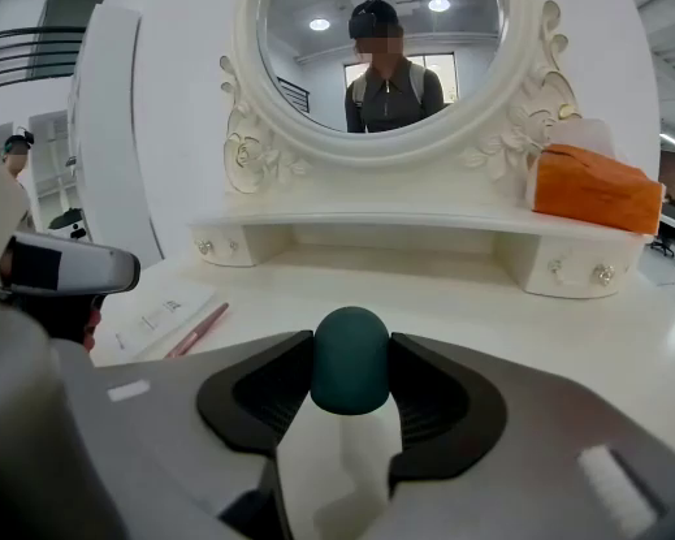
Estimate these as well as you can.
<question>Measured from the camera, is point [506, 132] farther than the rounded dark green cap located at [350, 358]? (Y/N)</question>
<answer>Y</answer>
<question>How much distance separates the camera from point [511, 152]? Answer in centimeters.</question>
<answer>~18.3 centimeters</answer>
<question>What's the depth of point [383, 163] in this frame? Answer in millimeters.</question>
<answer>~254 millimeters</answer>
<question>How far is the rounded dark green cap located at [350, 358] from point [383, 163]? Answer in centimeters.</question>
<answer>~26.2 centimeters</answer>
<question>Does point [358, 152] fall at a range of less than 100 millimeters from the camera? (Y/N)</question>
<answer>N</answer>
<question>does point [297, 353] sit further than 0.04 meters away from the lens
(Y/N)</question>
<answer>Y</answer>
